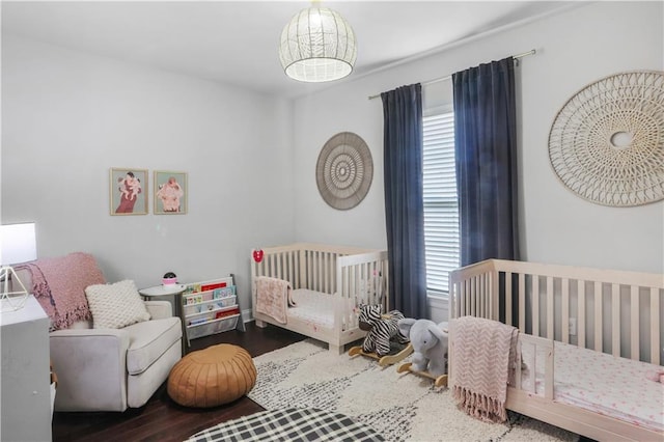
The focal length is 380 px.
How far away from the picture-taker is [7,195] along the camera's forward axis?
9.25 ft

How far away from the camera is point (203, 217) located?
12.9ft

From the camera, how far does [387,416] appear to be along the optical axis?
2262 mm

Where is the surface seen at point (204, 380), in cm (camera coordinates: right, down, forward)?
(-78, 98, 236)

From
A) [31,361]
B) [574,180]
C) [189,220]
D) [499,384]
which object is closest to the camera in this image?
[31,361]

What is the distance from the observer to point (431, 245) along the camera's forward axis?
3.40 metres

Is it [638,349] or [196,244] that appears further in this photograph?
[196,244]

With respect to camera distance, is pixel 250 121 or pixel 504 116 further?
pixel 250 121

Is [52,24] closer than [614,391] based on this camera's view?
No

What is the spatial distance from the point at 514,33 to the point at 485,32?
21 cm

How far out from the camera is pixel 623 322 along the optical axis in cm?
242

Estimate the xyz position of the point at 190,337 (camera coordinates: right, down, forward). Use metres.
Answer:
(-1.36, 1.12, 3.71)

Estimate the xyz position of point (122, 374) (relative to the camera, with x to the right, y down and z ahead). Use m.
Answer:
(-1.25, 0.91, 2.30)

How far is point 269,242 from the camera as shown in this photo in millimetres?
4488

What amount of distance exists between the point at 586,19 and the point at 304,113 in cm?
284

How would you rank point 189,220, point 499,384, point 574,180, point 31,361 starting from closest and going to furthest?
point 31,361, point 499,384, point 574,180, point 189,220

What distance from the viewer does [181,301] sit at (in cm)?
338

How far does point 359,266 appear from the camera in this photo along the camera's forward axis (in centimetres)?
335

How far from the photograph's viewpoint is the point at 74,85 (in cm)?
312

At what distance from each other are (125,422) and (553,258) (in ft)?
9.76

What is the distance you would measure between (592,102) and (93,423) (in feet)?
12.1

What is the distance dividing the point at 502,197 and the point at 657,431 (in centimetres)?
159

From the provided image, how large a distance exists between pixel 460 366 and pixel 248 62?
301 cm
